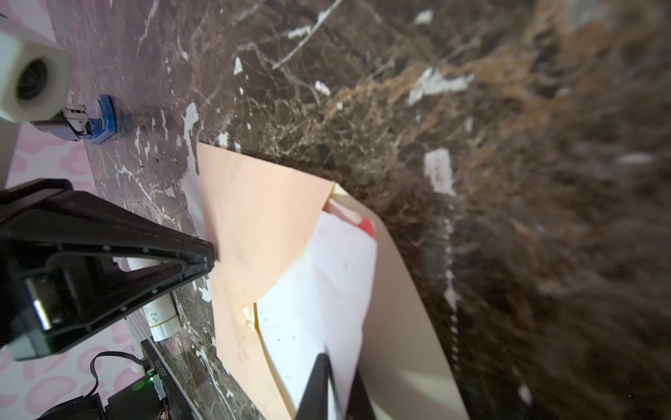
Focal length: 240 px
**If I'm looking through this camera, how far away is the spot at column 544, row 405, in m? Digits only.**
0.056

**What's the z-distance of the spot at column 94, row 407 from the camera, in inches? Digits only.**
12.8

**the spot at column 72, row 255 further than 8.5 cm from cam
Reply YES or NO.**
YES.

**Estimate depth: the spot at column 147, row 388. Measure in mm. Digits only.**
358

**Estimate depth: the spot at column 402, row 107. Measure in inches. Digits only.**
2.5

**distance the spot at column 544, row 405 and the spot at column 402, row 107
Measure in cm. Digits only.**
7.7

